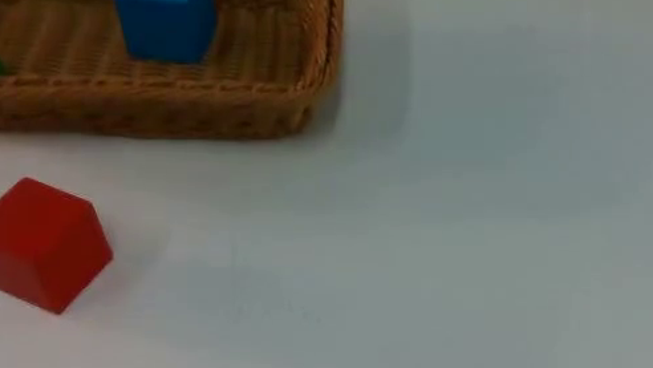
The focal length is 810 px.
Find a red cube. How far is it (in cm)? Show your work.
Location: (53, 249)
Endpoints: (25, 301), (68, 194)
Size in pixels = sqrt((68 - 25)^2 + (301 - 194)^2) = 115 px
Actual size ≈ 6.5 cm
Depth = focal length * actual size / size in pixels = 810 * 6.5 / 115 = 45.8 cm
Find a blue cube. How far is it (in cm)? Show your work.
Location: (165, 3)
Endpoints: (117, 11), (215, 11)
Size in pixels = 215 - 117 = 98 px
Actual size ≈ 7.0 cm
Depth = focal length * actual size / size in pixels = 810 * 7.0 / 98 = 57.9 cm
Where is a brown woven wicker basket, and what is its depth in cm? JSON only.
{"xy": [268, 67], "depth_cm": 58.8}
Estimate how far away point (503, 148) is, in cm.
56.8
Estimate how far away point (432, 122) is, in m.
0.582
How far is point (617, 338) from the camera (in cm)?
46.8
